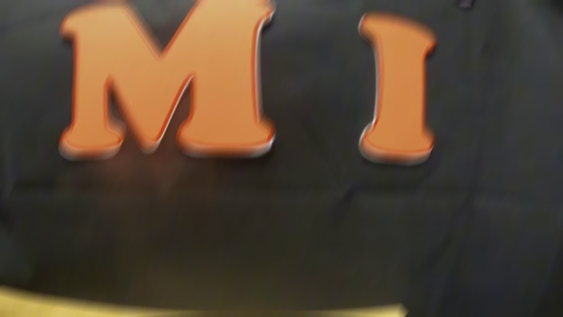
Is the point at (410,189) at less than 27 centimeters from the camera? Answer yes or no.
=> No
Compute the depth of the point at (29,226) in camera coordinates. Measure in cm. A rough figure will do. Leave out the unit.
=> 43
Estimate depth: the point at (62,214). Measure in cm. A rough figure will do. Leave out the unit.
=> 44
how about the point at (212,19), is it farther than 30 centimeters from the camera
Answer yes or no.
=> Yes
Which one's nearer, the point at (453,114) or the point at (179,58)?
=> point at (179,58)
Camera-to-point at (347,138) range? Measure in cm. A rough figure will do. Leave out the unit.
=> 49
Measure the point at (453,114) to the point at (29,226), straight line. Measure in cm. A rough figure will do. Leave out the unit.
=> 84
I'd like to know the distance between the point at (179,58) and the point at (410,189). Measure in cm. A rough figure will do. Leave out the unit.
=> 45
